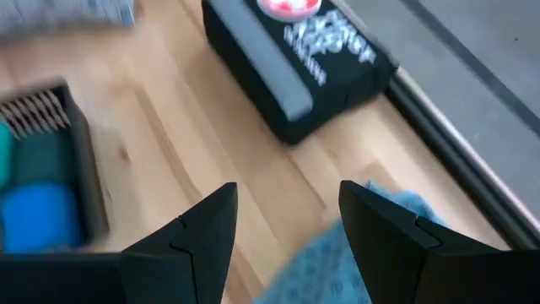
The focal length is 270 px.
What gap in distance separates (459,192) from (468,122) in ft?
4.158

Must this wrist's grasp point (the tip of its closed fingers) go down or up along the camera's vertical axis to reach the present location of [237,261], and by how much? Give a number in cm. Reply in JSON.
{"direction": "down", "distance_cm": 8.2}

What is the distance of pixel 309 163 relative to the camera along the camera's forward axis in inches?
11.14

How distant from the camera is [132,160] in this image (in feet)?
0.922

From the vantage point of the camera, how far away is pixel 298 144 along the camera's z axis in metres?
0.289

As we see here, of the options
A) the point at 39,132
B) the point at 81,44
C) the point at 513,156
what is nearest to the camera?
the point at 39,132

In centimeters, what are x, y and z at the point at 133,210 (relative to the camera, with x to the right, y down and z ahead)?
(-13.1, 5.8, 26.4)

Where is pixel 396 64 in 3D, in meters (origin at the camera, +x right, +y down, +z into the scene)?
(0.124, -0.084, 0.267)

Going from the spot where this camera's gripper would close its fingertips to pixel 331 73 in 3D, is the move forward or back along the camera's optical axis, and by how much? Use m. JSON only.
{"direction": "forward", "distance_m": 0.134}

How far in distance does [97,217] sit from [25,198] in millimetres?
56

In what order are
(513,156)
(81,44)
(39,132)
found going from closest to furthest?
(39,132) < (81,44) < (513,156)

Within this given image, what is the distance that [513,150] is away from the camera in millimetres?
1243

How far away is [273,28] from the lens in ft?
0.846

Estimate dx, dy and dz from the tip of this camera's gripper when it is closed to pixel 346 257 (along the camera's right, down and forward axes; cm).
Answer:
(4.5, 5.9, 8.9)

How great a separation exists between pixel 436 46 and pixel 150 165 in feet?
5.339

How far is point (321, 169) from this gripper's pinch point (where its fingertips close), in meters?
0.177

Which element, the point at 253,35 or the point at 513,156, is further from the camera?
the point at 513,156

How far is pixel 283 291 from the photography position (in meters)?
0.222

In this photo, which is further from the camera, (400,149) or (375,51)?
(400,149)

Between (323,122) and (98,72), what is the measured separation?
0.264 meters

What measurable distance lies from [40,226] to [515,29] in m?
2.106

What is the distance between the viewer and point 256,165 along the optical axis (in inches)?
11.09

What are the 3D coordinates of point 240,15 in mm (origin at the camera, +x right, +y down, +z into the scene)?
(-29, -130, 264)

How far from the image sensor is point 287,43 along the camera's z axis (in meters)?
0.252

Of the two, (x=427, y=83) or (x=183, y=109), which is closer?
(x=183, y=109)

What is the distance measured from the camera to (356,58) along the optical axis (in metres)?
0.250
